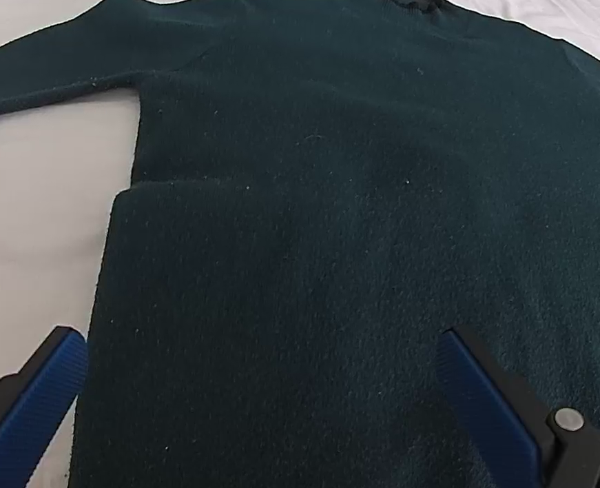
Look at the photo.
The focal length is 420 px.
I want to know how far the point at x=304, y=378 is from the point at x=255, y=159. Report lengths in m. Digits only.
0.128

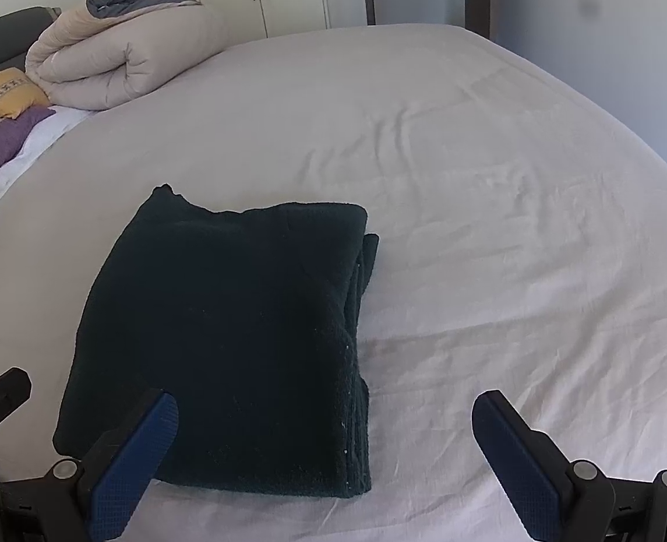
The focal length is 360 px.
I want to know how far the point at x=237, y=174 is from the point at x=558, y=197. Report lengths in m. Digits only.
0.326

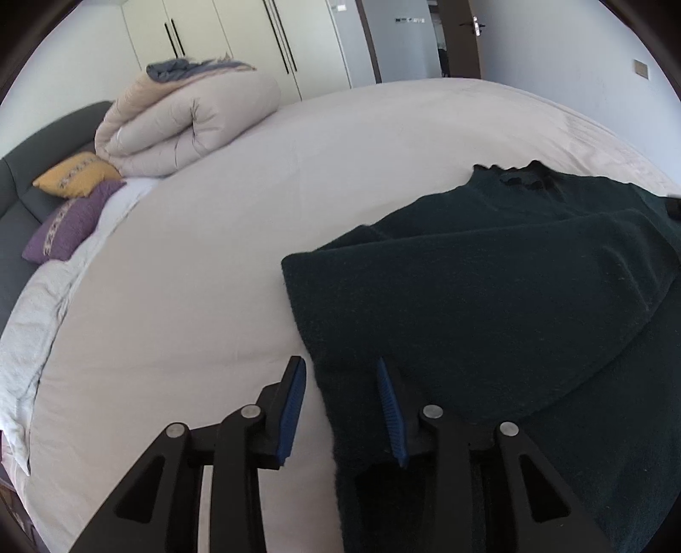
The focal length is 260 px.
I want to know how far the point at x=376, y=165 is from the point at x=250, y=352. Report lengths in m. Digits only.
0.262

